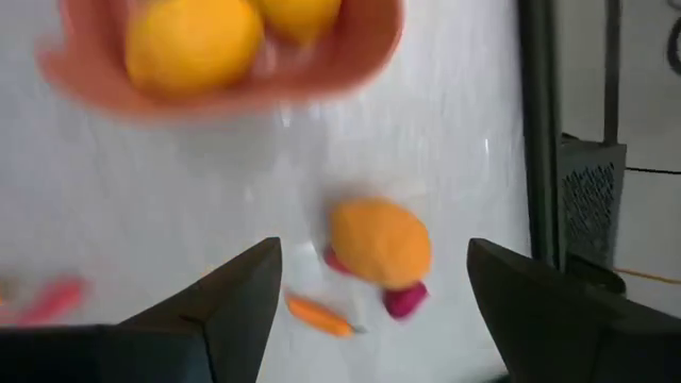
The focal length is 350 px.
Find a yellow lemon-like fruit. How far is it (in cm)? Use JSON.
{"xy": [379, 233], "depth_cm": 21.1}
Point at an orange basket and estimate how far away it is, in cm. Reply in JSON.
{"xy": [81, 65], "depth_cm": 14.1}
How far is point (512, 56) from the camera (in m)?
0.260
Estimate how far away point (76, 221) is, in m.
0.205
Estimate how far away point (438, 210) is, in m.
0.273
